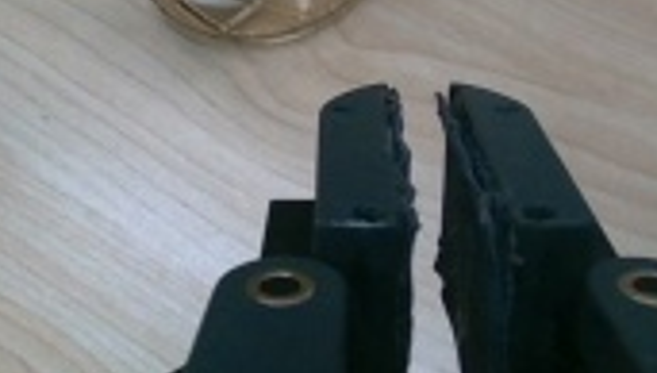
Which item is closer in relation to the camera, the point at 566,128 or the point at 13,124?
the point at 566,128

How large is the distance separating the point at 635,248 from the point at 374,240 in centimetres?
12.1

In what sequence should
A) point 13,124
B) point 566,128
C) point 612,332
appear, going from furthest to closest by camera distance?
point 13,124 > point 566,128 > point 612,332

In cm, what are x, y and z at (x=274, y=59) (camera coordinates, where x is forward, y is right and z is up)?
(21.7, -1.4, 3.3)

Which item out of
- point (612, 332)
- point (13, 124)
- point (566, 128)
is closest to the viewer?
point (612, 332)

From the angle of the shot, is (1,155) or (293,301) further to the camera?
(1,155)

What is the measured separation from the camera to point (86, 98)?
21.9cm

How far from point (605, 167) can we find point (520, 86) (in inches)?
1.14

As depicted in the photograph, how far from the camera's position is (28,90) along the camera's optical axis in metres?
0.223

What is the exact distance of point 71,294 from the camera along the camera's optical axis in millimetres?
193

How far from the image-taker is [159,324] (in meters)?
0.187

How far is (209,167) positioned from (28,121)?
5.2 cm

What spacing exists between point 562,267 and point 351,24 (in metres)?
0.152

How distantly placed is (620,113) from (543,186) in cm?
12.6

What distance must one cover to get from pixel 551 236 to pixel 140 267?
13.4 centimetres

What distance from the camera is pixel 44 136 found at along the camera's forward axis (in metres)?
0.215

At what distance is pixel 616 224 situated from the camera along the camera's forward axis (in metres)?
0.184

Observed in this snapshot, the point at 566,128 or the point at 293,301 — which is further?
the point at 566,128

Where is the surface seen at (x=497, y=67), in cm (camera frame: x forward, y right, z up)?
(20.7, 4.3, 3.0)

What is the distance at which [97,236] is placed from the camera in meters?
0.199

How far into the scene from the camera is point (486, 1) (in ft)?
0.714

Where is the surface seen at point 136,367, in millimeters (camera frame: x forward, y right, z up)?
(183, -41, -38)

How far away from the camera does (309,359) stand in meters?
0.063
